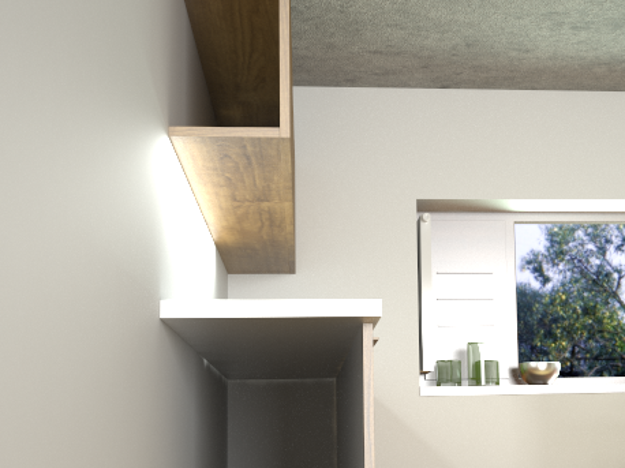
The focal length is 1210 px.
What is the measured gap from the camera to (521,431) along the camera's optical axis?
6.82 meters

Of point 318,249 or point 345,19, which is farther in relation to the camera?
point 318,249

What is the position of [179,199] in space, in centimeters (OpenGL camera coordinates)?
(-45, 11, -425)

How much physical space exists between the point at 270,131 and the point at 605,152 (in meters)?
3.69

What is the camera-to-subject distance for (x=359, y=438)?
403 cm

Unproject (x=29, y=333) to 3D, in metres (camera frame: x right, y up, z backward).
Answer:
(-0.43, -0.15, -1.91)

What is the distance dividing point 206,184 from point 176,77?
553mm

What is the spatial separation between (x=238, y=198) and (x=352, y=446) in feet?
3.57

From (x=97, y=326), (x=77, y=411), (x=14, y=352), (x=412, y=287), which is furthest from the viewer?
(x=412, y=287)

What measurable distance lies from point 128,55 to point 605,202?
15.2 feet

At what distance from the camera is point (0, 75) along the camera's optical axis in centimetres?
176

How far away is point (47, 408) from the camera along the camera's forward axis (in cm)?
203

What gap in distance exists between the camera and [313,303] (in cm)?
363

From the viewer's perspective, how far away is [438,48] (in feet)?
21.1

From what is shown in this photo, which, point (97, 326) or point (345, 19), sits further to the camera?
point (345, 19)

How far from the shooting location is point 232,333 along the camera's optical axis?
4115 mm

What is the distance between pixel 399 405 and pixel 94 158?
4543 mm

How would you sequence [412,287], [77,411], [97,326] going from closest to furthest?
[77,411] < [97,326] < [412,287]

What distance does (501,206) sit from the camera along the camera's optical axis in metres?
7.27

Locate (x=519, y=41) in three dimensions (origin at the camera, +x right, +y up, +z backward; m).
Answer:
(1.08, 1.01, -6.32)

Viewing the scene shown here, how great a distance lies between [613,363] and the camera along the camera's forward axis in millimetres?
7315

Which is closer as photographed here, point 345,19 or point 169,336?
point 169,336

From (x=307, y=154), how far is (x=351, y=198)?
0.36 m
